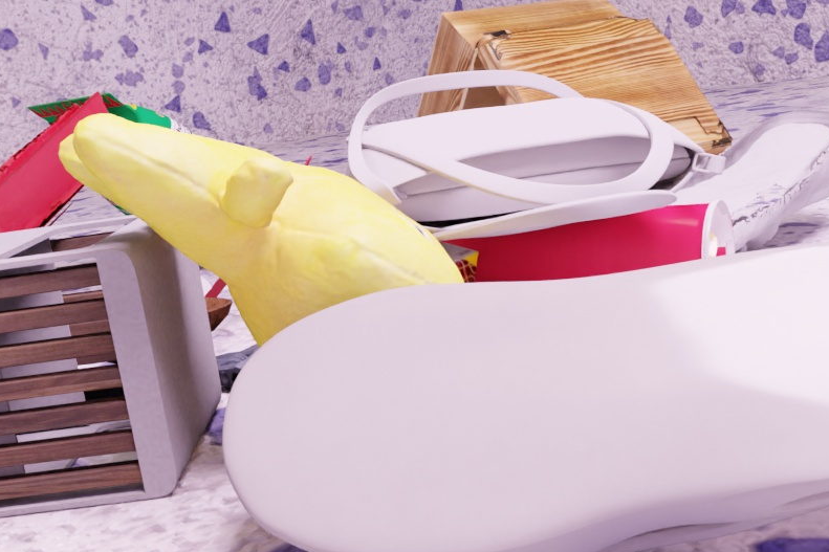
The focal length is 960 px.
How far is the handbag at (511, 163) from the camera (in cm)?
52.1
